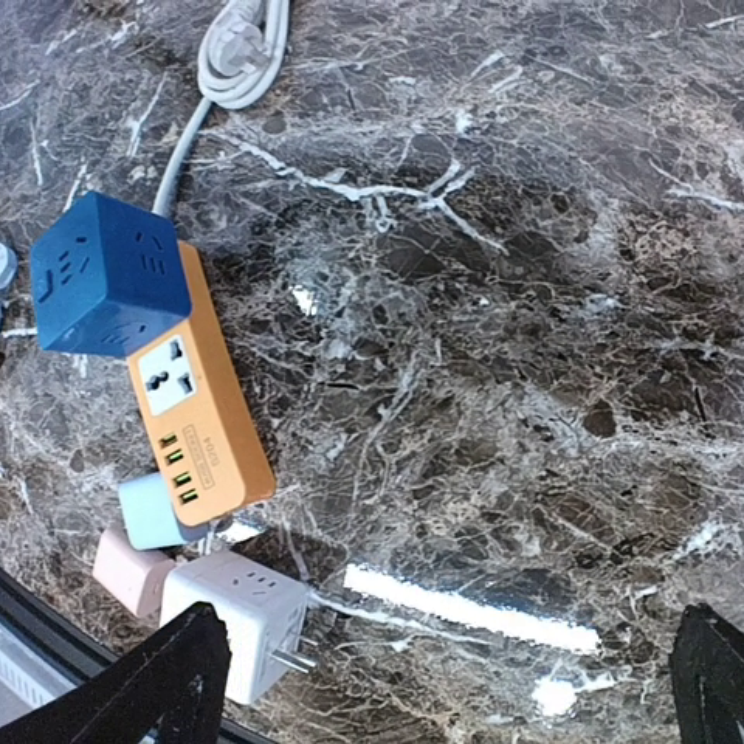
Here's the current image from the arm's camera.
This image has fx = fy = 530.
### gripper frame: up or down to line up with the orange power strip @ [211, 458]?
Down

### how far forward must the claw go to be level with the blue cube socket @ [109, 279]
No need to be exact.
128mm

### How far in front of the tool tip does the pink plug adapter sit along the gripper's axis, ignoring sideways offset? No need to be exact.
117mm

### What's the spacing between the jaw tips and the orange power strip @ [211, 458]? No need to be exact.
191mm

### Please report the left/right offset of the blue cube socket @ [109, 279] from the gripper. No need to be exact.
Left: 146mm

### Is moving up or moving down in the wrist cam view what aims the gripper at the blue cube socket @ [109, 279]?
Up

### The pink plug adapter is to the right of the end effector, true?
No

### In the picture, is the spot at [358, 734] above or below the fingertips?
Below

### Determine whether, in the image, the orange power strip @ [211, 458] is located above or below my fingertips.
Above

